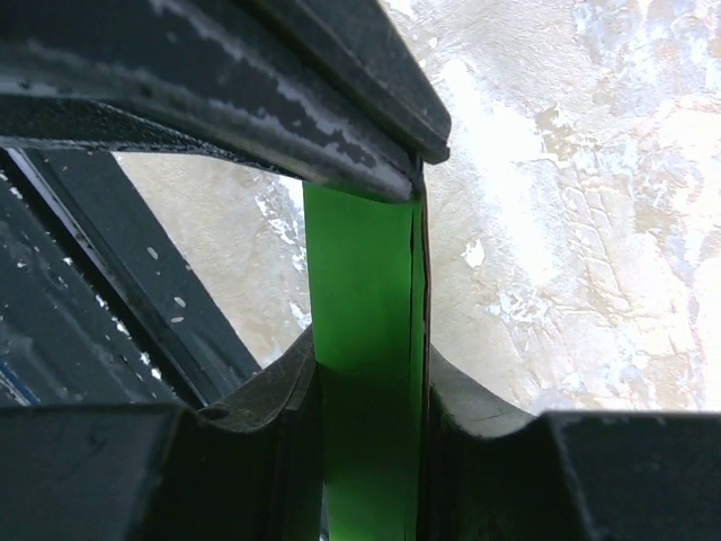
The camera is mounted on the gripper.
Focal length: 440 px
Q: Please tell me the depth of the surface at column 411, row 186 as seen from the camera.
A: 6.0 centimetres
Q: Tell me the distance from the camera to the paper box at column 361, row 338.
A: 9.6 centimetres
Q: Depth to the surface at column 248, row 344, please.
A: 19.7 centimetres
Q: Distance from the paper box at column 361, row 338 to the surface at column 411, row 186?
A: 4.4 centimetres
